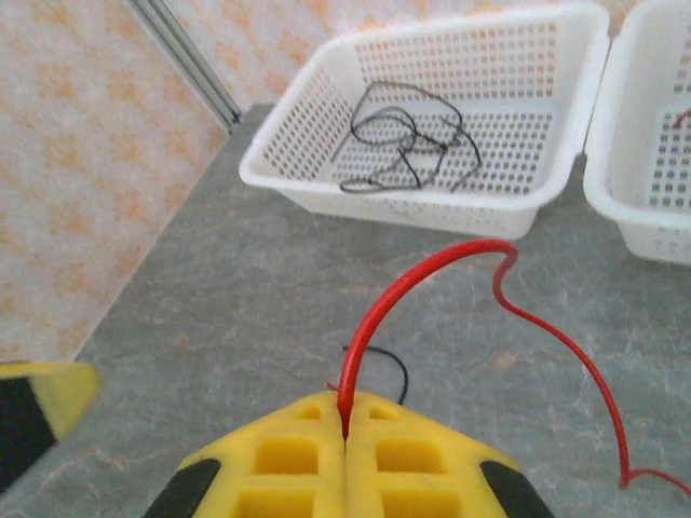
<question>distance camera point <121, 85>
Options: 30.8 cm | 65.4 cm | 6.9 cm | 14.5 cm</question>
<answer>65.4 cm</answer>
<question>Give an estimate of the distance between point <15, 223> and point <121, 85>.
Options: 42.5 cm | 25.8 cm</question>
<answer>25.8 cm</answer>
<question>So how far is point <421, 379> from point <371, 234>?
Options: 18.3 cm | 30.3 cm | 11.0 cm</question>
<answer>18.3 cm</answer>
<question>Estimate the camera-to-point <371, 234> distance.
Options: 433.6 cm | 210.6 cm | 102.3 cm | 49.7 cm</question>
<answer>49.7 cm</answer>
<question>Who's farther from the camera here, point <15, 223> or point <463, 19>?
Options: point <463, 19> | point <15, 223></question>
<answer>point <15, 223></answer>
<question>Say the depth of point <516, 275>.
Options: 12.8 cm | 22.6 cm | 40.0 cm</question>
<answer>40.0 cm</answer>
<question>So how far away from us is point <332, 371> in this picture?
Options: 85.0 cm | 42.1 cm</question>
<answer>42.1 cm</answer>
